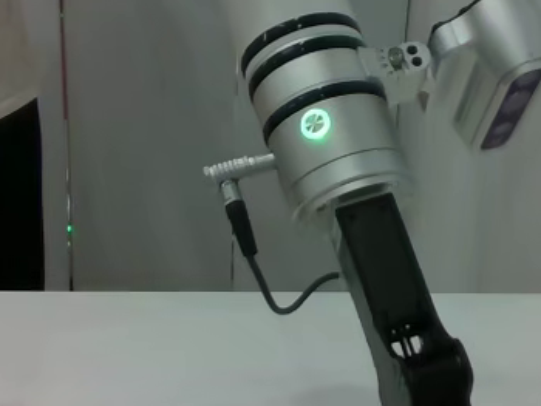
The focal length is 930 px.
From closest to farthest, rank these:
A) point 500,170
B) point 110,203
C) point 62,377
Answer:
point 62,377 < point 500,170 < point 110,203

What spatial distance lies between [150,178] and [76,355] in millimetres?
1010

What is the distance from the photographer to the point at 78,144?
1.612 m

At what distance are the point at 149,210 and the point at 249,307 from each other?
0.936 meters

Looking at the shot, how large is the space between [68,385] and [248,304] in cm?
19.0

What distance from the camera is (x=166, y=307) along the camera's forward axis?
0.730 metres

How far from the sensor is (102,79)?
1.570 m

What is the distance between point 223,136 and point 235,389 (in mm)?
1030

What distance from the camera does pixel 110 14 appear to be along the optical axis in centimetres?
153.0

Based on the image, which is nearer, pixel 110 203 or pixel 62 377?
pixel 62 377

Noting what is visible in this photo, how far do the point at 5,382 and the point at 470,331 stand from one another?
34.9 centimetres

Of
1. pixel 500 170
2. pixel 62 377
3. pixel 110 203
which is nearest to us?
pixel 62 377

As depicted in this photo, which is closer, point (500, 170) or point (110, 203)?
point (500, 170)

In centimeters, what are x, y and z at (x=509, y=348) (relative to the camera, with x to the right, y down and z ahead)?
(18.2, 11.1, 70.0)

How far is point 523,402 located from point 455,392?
29.4 centimetres

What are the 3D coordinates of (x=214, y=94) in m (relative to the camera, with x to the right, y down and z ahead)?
(-0.093, -0.179, 1.575)

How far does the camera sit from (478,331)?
2.396 ft

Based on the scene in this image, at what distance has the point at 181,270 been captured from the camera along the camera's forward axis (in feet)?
5.558

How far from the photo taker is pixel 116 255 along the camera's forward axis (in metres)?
1.683

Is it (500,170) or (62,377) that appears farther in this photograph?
(500,170)

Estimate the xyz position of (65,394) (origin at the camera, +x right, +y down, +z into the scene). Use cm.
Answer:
(-12.6, 11.8, 58.5)

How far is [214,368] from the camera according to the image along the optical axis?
2.075 ft

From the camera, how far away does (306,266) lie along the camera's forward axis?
5.661 ft
